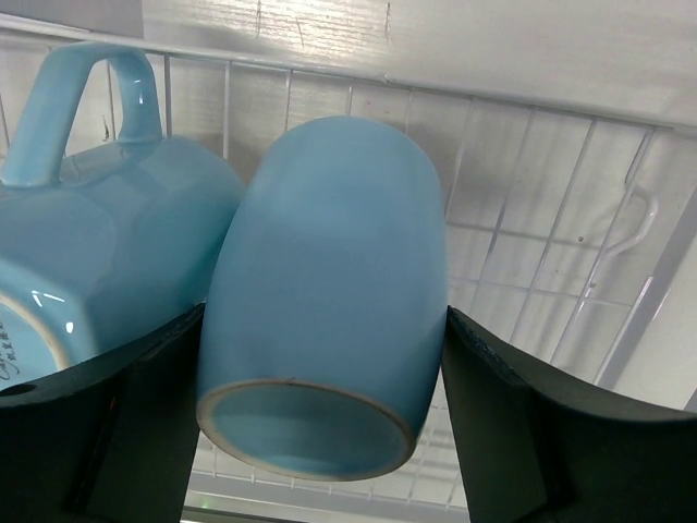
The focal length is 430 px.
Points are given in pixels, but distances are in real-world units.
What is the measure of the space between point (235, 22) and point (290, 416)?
19.5 cm

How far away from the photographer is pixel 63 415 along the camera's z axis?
0.069m

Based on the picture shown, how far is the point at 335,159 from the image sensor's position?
0.139m

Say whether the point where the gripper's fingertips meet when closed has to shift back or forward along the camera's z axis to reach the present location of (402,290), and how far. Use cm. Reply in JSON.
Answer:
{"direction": "back", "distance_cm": 3.2}

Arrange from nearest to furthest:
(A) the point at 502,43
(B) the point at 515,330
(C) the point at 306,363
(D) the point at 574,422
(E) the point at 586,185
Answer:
(D) the point at 574,422 < (C) the point at 306,363 < (A) the point at 502,43 < (E) the point at 586,185 < (B) the point at 515,330

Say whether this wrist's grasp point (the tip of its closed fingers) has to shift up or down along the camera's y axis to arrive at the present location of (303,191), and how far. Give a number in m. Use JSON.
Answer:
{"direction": "up", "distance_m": 0.040}

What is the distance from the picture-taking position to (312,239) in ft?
0.384

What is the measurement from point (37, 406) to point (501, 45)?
0.230m

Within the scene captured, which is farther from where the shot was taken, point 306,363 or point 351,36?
point 351,36

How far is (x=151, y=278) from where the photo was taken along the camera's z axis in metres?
0.129

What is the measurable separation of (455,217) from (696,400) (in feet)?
0.707

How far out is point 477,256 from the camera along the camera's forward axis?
256mm

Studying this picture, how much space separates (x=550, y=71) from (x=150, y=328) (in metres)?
0.216

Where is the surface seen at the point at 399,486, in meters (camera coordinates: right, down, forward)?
(0.042, 0.179, 0.340)

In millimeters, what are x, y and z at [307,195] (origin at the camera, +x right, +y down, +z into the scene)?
(-12, -20, 127)

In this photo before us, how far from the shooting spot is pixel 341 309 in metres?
0.108

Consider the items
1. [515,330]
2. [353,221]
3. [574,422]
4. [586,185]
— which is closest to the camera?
[574,422]

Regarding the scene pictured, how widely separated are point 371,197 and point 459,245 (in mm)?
138

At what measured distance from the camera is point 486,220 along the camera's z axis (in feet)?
0.809

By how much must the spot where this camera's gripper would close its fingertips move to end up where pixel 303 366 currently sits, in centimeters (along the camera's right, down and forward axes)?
(-0.4, 0.7, -4.8)

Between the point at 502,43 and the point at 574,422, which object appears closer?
the point at 574,422

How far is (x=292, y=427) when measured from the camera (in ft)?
0.366

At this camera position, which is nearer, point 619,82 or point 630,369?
point 619,82

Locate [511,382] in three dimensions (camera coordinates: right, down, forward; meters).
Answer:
(0.033, 0.024, 0.085)

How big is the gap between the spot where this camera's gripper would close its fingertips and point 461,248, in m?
0.131

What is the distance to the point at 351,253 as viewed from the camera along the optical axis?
0.116m
